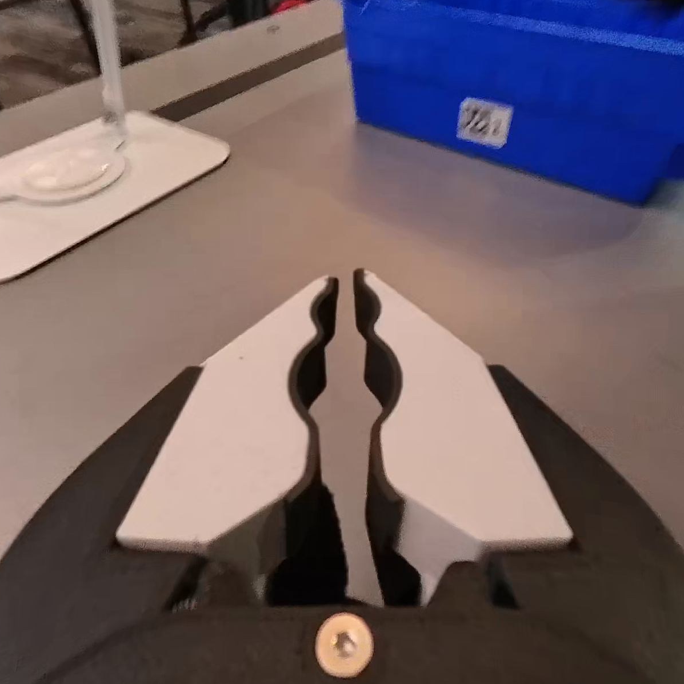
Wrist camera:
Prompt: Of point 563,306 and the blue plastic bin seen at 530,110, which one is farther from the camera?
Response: Farther: the blue plastic bin seen at 530,110

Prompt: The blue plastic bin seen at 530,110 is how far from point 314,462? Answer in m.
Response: 0.352 m or so.

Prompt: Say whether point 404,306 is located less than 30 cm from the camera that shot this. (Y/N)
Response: Y.

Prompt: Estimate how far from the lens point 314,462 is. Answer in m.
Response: 0.075 m from the camera.

